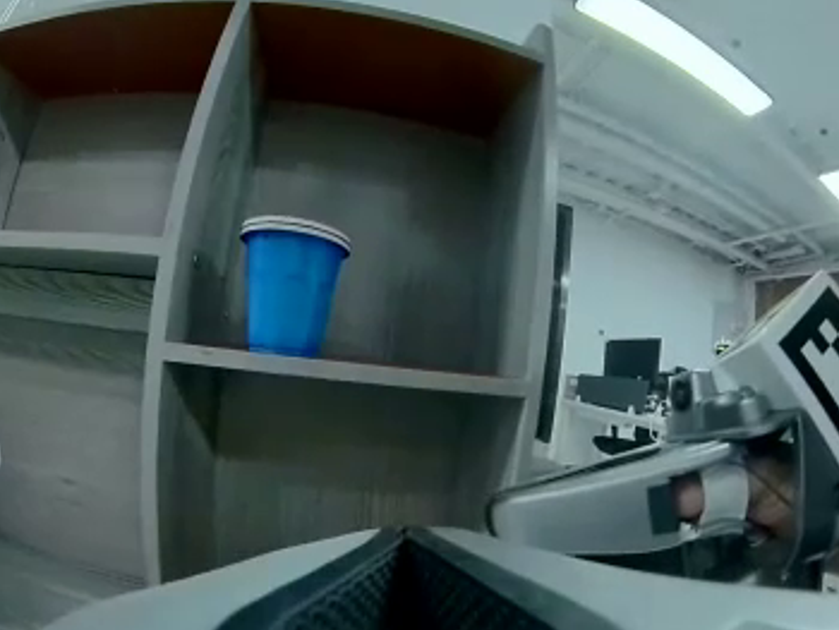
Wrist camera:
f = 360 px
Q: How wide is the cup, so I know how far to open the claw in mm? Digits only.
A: 57
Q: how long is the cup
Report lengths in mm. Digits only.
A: 85
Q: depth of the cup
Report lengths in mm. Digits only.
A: 218
